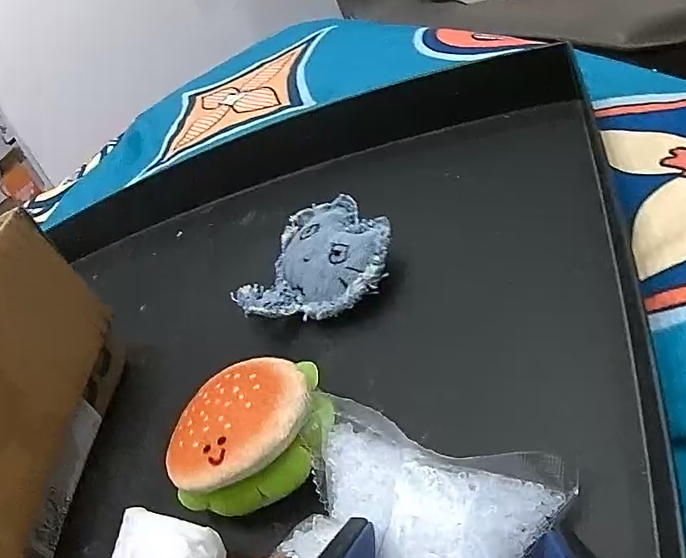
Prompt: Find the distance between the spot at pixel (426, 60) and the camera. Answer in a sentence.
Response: The distance between the lens and the spot at pixel (426, 60) is 421 millimetres.

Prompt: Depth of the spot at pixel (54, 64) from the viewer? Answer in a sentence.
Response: In this image, the depth of the spot at pixel (54, 64) is roughly 1394 millimetres.

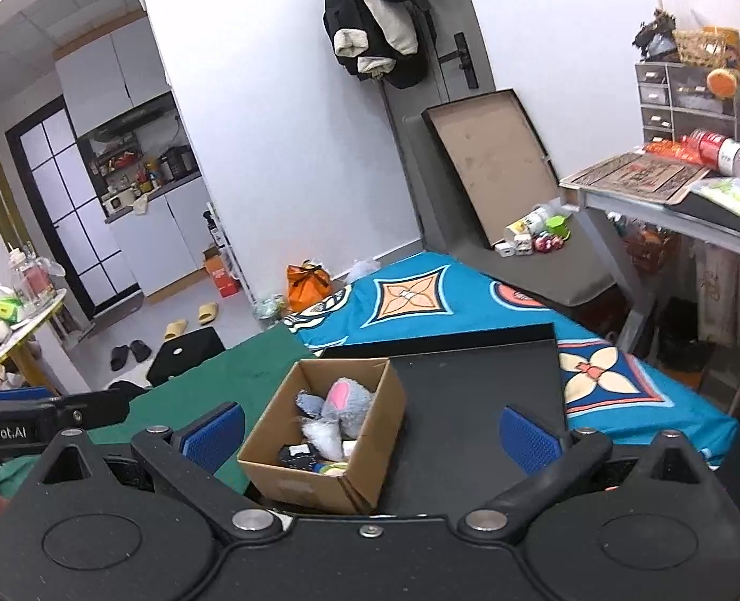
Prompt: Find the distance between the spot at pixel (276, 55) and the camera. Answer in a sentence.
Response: The distance between the lens and the spot at pixel (276, 55) is 1460 millimetres.

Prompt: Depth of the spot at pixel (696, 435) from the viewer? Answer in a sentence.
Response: In this image, the depth of the spot at pixel (696, 435) is roughly 339 millimetres.

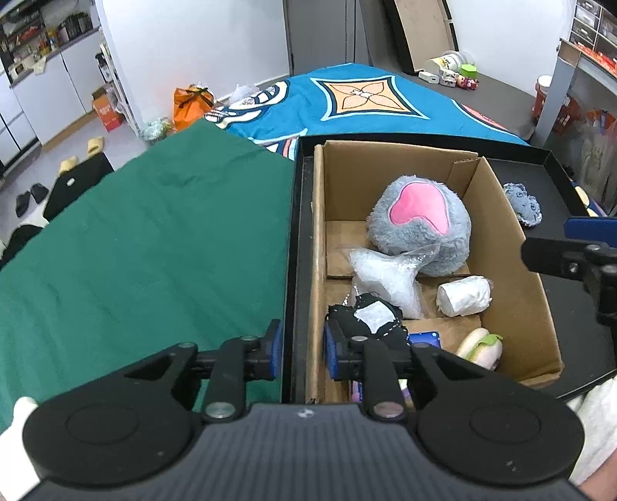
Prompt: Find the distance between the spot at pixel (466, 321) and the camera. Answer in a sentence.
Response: The distance between the lens and the spot at pixel (466, 321) is 214 millimetres.

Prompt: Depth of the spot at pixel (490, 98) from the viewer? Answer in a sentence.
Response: In this image, the depth of the spot at pixel (490, 98) is roughly 554 millimetres.

